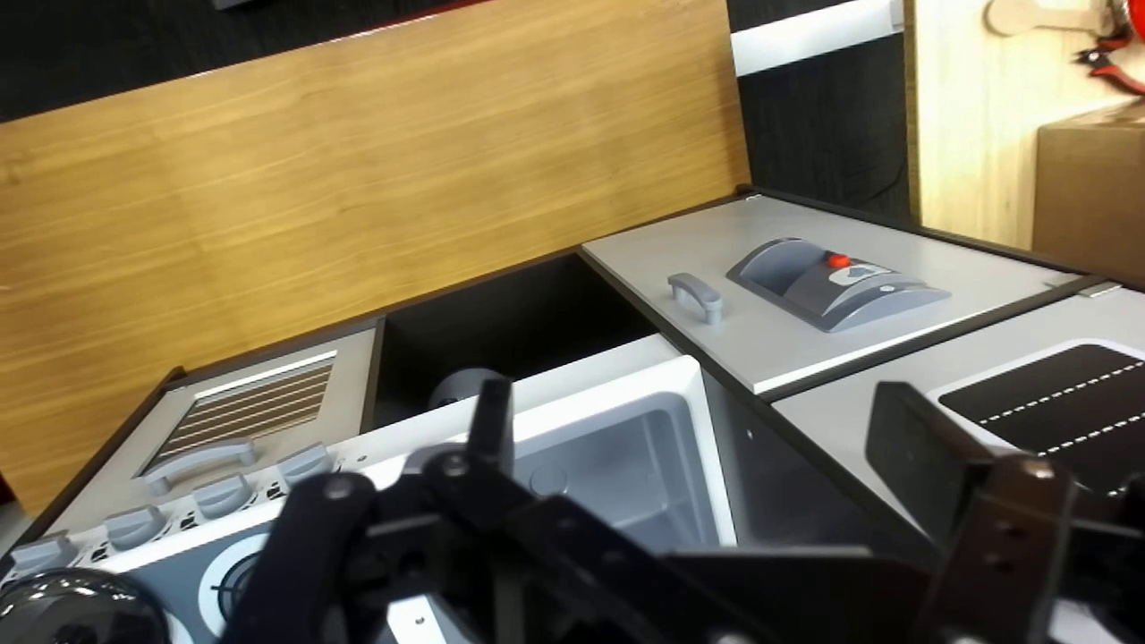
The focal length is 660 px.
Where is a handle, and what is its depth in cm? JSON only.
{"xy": [228, 450], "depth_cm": 60.2}
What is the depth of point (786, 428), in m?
0.442
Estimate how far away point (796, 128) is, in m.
1.649
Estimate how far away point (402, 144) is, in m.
0.955
